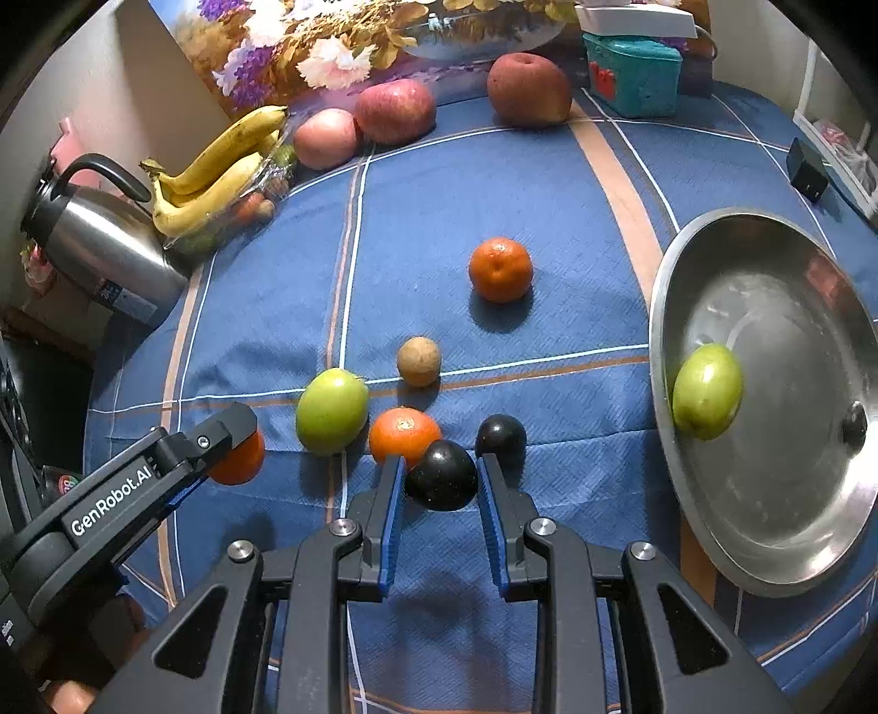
**Question:** If a sheet slid horizontally across the camera's lens and covered the green fruit at pixel (708, 388) before the tangerine at pixel (501, 268), which side did it come in from, left or right?
a: left
b: right
**Answer:** b

**Question:** If this photo were rotated 90 degrees clockwise, would the green fruit at pixel (708, 388) be below or above the tangerine at pixel (501, 268)?
a: below
b: above
**Answer:** a

**Question:** If the true camera distance of the tangerine at pixel (501, 268) were mistakenly recorded as the distance of the green fruit at pixel (708, 388), would the recorded value for the green fruit at pixel (708, 388) be too low or too high?
a: too low
b: too high
**Answer:** b

